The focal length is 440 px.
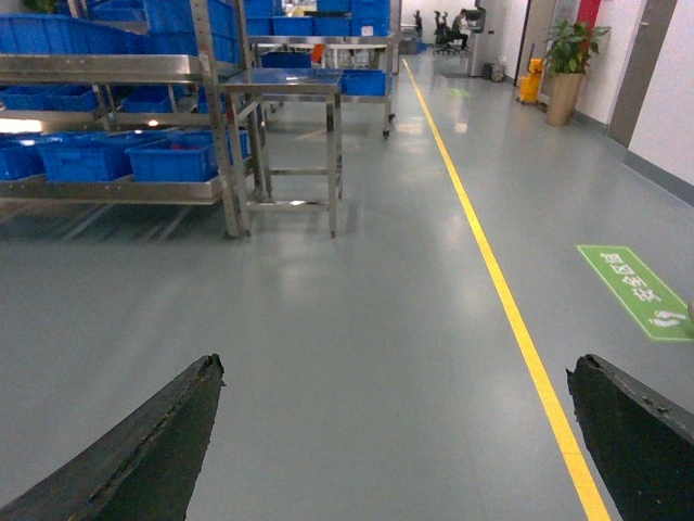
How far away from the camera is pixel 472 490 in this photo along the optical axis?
1.133 metres

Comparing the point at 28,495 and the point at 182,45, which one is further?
the point at 182,45

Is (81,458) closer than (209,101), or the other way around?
(81,458)

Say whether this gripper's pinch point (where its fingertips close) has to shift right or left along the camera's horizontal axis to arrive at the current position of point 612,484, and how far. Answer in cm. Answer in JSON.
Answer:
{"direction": "right", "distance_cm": 4.3}

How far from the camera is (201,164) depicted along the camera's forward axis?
2.059 metres

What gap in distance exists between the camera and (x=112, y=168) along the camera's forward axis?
2.130 meters

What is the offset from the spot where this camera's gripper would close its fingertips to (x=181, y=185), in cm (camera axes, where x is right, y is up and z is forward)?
(-82.5, 42.7, 195.4)

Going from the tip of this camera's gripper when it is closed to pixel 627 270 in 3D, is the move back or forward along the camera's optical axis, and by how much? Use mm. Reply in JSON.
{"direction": "forward", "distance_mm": 1987}

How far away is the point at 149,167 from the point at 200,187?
257 millimetres

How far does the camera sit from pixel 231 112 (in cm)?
203.8

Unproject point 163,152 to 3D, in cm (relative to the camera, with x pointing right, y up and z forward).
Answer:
(-88.8, 54.8, 201.7)

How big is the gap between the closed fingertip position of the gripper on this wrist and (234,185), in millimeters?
2357

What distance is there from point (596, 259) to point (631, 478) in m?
2.401

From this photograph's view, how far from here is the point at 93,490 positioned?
0.199 feet

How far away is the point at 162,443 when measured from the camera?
2.88 inches

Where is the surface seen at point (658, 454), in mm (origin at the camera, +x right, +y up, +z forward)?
(54, -33, 77)

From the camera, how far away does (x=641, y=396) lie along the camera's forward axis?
85 mm

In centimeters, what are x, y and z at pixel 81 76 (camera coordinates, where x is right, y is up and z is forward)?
(-114.4, 81.5, 182.0)

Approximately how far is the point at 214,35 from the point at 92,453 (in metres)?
2.528

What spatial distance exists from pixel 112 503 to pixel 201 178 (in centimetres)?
218.5

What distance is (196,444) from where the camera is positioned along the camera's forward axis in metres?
0.087

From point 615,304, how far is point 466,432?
40.23 inches

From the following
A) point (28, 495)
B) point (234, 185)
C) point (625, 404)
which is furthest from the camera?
point (234, 185)

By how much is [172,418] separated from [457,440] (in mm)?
1316

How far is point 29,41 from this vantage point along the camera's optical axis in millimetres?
1816

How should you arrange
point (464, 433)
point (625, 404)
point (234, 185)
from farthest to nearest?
1. point (234, 185)
2. point (464, 433)
3. point (625, 404)

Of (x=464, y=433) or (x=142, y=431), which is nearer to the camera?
(x=142, y=431)
